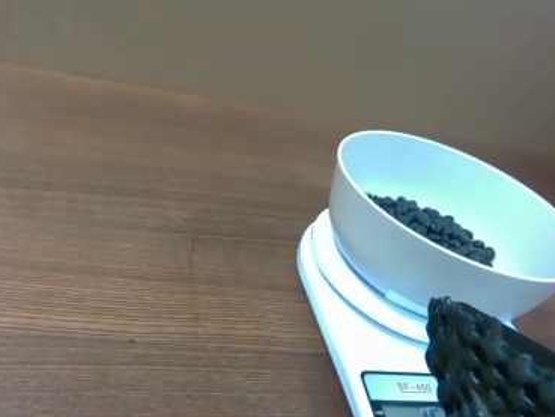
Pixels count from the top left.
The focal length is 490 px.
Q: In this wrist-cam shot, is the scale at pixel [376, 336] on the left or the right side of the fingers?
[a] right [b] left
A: a
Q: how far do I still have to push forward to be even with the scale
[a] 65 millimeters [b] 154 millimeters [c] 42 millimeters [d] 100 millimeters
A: b
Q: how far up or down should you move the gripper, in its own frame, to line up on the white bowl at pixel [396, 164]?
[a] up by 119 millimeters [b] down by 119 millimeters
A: b
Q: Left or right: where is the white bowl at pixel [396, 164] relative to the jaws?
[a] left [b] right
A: b
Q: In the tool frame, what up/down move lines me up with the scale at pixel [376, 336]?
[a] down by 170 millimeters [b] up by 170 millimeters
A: a
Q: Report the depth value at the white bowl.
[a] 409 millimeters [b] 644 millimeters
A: a
